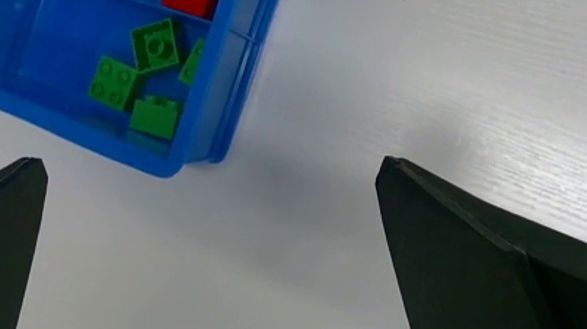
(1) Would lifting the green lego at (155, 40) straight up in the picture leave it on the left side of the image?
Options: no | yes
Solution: yes
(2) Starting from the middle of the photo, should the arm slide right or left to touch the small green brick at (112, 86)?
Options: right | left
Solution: left
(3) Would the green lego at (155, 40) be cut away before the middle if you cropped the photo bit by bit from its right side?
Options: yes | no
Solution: no
